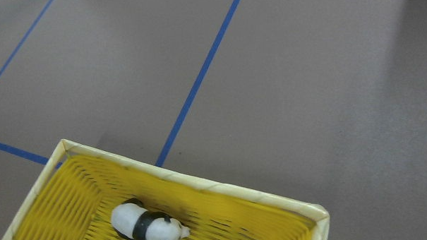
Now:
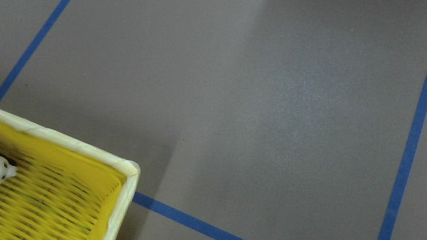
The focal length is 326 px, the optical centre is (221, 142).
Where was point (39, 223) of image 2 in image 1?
out of view
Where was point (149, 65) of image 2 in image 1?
[288, 116]
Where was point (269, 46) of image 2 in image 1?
[409, 77]
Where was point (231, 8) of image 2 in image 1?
[358, 50]
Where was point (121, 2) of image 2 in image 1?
[250, 67]
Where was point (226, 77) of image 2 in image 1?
[370, 114]
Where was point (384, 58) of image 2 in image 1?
out of view
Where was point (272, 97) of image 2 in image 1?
out of view
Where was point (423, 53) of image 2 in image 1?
out of view
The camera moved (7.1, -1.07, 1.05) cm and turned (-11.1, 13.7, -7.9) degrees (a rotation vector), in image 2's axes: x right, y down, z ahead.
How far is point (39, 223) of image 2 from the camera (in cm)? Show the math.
Match in image 1: out of view, so can't triangulate
Depth by eye ≈ 28.8 cm
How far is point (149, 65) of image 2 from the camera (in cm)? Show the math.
Match in image 1: (288, 116)
Lens distortion: small
Without the rotation = (288, 116) rotated by (11.1, -13.7, 7.9) degrees = (217, 56)
Parallax in x = 217 - 149 = 68 px
Pixels from centre = 217 - 221 = -4 px
Depth = (focal length * move right - pixels from centre * move ahead) / parallax = (326 * 7.1 - (-4) * 1.05) / 68 = (2314.6 - (-4.2)) / 68 = 2318.8 / 68 = 34.1 cm
